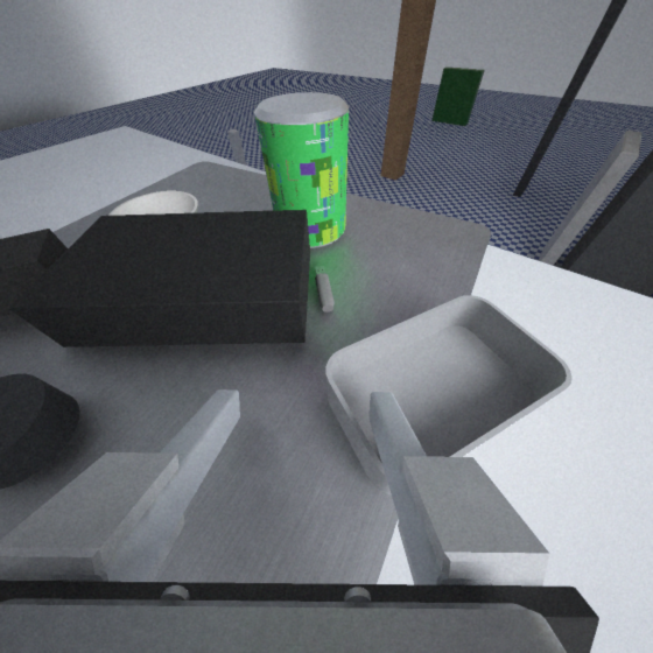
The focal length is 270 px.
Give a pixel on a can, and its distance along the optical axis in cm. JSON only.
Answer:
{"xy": [307, 159], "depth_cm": 20.6}

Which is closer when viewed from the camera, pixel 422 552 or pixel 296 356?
pixel 422 552

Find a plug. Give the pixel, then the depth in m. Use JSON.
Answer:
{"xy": [323, 289], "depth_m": 0.218}

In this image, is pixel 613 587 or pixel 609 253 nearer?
pixel 613 587

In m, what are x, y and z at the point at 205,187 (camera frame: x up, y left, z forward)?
(0.192, 0.167, 0.369)

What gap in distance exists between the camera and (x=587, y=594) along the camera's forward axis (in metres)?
0.11

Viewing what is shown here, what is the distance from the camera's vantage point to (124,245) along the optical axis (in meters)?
0.21

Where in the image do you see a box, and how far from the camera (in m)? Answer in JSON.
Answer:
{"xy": [177, 281], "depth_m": 0.179}

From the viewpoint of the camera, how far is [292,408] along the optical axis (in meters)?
0.17

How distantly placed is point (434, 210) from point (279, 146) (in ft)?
5.13

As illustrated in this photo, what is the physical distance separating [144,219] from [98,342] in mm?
110

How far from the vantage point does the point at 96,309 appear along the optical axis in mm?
170

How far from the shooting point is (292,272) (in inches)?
7.15

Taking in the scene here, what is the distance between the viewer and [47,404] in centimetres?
14.9

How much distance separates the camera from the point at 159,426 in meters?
0.16

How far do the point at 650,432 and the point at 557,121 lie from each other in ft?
5.99

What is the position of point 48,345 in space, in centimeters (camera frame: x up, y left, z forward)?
(-1.5, 21.3, 20.5)

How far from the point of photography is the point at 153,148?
1.547 feet

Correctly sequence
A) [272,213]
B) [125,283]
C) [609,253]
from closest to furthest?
[125,283] → [272,213] → [609,253]

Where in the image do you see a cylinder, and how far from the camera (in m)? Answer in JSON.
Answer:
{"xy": [32, 426], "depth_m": 0.140}

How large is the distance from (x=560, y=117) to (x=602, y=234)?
2.638 feet

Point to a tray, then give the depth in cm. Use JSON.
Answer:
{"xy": [444, 379], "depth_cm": 17.4}
